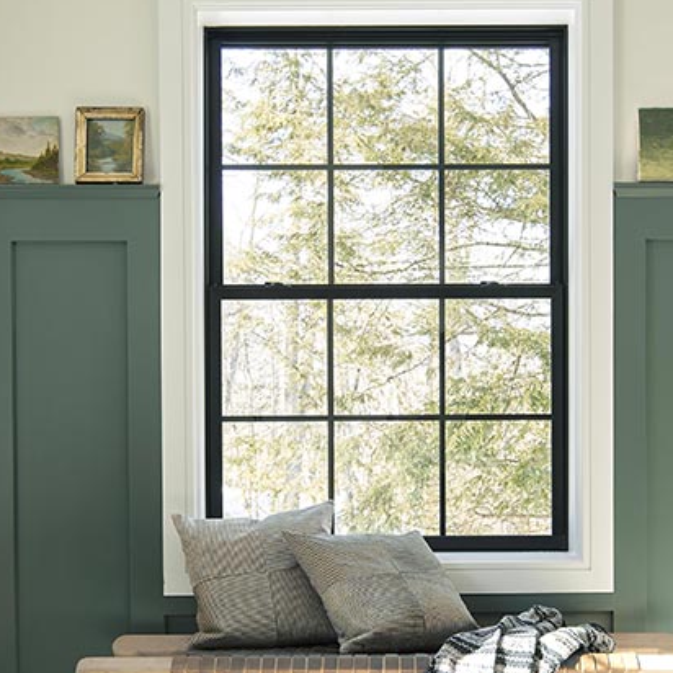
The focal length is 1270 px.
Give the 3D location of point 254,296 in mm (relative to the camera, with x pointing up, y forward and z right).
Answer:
(129, 4114, -266)

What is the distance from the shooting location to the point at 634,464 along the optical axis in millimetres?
3936

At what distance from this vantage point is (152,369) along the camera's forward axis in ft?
12.9

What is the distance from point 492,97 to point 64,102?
1.36m

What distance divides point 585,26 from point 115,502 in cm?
207

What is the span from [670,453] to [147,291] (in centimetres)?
170

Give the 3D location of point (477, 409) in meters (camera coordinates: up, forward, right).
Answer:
(-0.24, 4.15, 0.46)

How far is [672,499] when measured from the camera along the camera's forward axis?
394 cm

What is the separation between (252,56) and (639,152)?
1279mm

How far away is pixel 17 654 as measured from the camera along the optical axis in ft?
13.0

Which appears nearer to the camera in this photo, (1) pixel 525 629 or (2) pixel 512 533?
(1) pixel 525 629

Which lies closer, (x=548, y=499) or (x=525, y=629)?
(x=525, y=629)

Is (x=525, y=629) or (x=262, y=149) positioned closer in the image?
(x=525, y=629)

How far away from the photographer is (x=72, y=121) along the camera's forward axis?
3.97 m

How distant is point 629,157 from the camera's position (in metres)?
3.95

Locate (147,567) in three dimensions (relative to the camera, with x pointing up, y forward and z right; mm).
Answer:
(-712, 3941, -581)

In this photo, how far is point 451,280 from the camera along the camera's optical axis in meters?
4.13

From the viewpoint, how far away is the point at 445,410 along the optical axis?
4.14m

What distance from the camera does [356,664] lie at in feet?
11.3

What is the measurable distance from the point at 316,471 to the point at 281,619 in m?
0.60

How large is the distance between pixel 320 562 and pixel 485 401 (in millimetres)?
820
